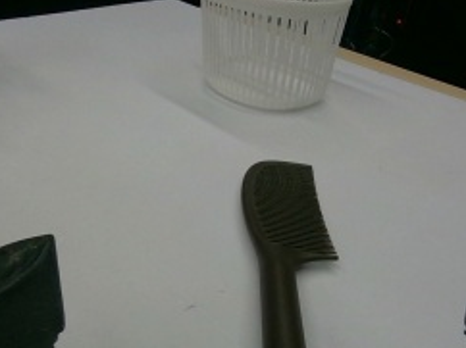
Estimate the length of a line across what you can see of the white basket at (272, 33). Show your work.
True size ≈ 11.7 cm
Edge pixels: (205, 51), (334, 51)
Size in the image = 334 - 205 = 129 px
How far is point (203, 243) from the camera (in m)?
0.25
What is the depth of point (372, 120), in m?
0.38
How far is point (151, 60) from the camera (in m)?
0.47
